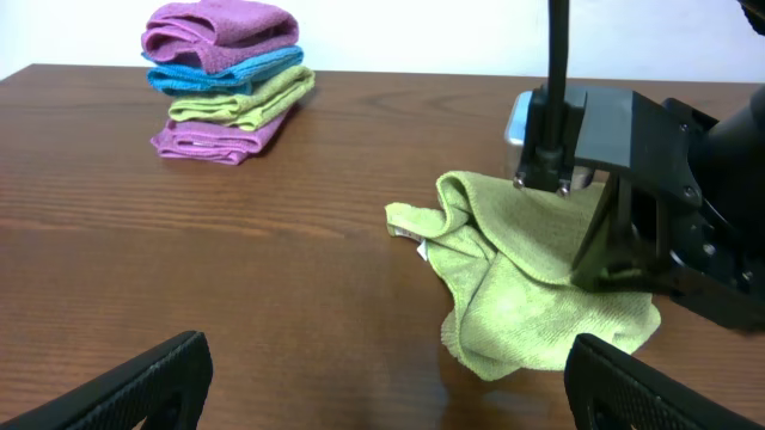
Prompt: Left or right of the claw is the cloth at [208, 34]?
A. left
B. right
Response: A.

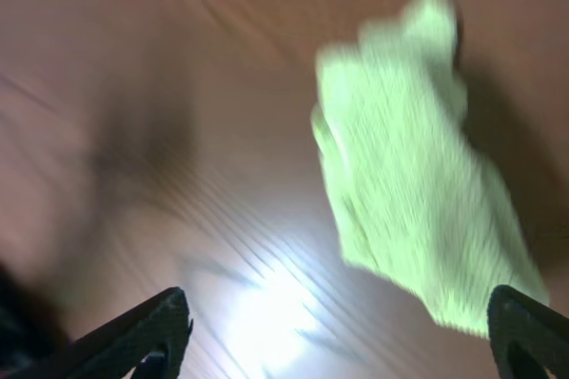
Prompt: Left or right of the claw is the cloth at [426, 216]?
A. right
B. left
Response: A.

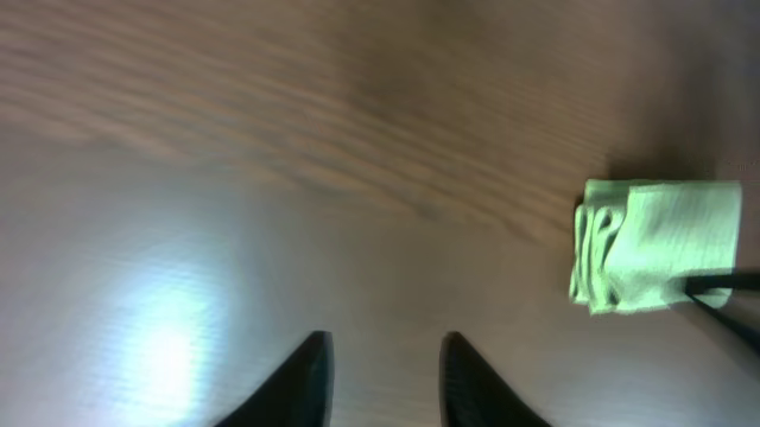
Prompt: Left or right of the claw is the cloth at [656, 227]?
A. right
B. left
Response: A.

